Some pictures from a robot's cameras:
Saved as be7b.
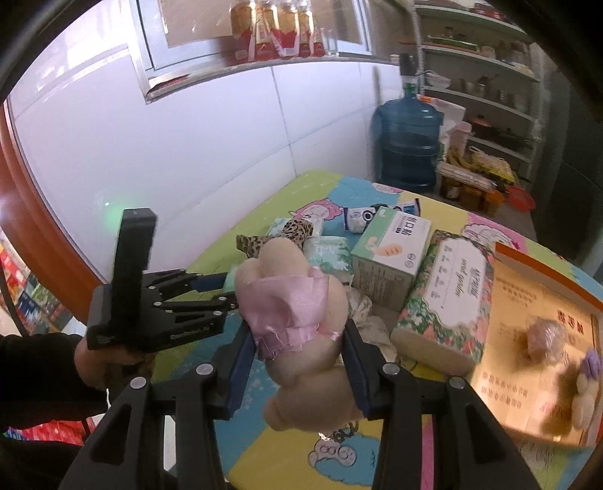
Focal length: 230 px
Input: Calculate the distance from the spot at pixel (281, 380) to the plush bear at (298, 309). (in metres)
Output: 0.037 metres
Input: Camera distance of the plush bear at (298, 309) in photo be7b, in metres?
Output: 0.095 metres
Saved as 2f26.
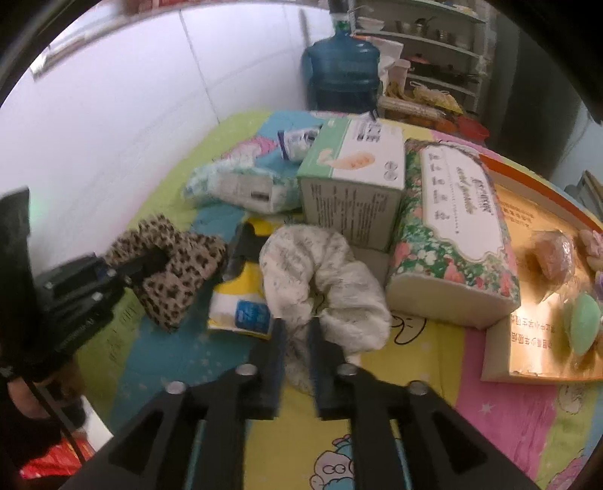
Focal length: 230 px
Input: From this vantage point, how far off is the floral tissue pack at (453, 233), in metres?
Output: 0.107 metres
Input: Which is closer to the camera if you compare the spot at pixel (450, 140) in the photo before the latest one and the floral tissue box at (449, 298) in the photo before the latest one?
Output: The floral tissue box at (449, 298) in the photo before the latest one
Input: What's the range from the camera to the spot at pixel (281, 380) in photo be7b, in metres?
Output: 0.099 metres
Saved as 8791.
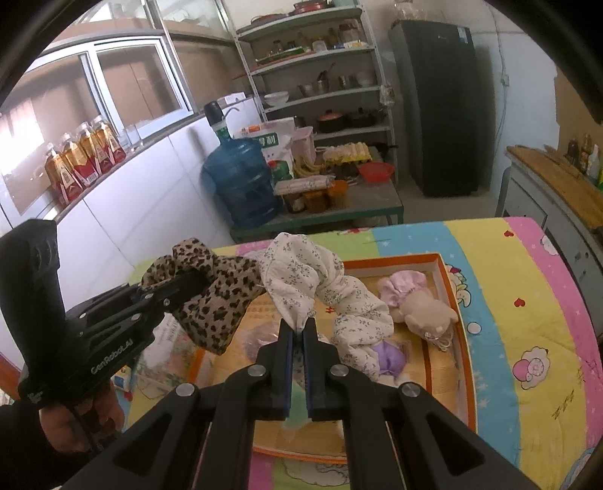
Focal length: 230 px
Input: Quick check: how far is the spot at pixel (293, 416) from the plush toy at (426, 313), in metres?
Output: 0.154 metres
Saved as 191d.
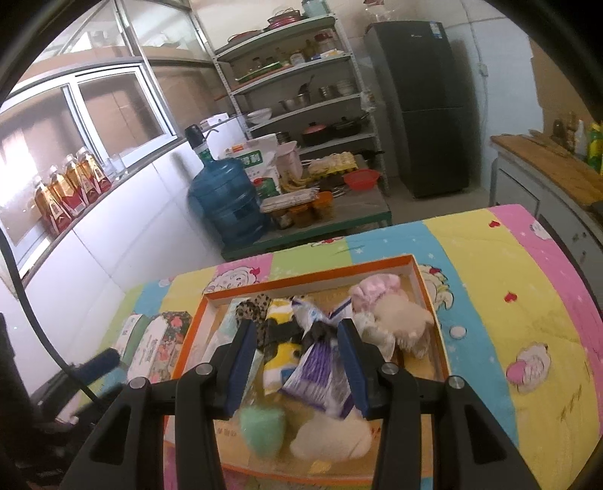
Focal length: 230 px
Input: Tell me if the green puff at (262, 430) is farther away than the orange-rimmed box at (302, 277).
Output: Nope
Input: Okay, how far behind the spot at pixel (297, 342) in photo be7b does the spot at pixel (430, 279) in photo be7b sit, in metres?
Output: 0.090 metres
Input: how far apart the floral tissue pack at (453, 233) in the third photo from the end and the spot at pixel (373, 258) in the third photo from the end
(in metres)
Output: 0.072 metres
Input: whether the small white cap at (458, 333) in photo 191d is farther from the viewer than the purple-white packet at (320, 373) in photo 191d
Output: Yep
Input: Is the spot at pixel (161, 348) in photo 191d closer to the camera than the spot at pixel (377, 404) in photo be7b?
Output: Nope
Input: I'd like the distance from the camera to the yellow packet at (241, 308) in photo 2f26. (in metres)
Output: 0.138 metres
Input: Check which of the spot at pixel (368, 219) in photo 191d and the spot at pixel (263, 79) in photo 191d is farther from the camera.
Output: The spot at pixel (263, 79) in photo 191d
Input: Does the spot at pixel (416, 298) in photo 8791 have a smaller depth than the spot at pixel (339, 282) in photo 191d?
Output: Yep
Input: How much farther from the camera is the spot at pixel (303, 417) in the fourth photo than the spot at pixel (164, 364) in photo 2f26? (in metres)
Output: 0.031 metres
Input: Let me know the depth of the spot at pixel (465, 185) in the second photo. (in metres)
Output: 0.123 metres
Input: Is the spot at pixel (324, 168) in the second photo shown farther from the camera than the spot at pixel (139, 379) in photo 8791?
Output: Nope
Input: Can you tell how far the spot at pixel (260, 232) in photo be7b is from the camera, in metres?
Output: 0.375 metres
